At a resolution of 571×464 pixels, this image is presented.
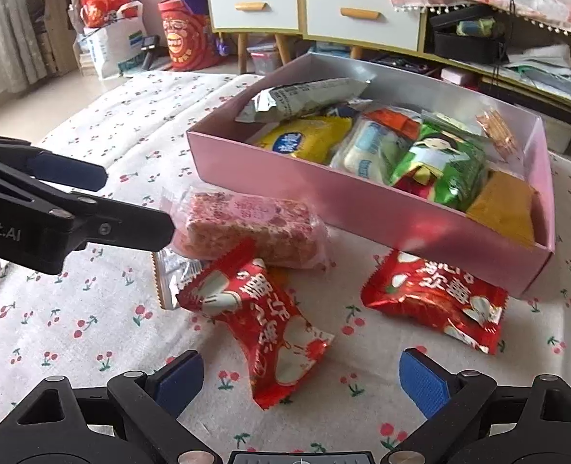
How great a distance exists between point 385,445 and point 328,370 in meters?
0.047

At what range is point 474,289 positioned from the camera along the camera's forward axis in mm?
168

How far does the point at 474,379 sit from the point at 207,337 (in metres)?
0.135

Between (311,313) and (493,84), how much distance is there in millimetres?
966

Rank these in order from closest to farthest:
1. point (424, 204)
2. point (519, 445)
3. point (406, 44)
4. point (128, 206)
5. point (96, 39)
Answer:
point (519, 445) → point (128, 206) → point (424, 204) → point (406, 44) → point (96, 39)

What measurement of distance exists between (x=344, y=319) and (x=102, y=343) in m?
0.137

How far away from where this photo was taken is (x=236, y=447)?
139 mm

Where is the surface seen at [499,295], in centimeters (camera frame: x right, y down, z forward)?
(11.6, 3.2, 16.8)

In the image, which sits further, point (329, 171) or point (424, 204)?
point (329, 171)

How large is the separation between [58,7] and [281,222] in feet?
8.136

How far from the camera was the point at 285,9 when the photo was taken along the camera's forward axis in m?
1.006

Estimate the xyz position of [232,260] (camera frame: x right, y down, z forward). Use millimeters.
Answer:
(-27, 14, 181)

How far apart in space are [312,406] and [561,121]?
41.82 inches

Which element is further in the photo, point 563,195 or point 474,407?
point 563,195

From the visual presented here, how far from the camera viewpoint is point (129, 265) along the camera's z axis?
21.9 cm

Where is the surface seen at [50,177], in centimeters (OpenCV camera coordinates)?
(-14.7, -3.8, 19.0)

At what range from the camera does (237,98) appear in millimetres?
278

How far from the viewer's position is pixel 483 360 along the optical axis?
158 millimetres

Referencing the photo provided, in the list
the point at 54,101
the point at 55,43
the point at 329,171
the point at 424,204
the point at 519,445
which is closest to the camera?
the point at 519,445

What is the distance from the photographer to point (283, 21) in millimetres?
1041

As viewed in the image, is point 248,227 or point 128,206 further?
point 248,227

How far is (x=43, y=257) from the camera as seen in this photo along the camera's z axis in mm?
86

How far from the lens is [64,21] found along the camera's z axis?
167.6 centimetres
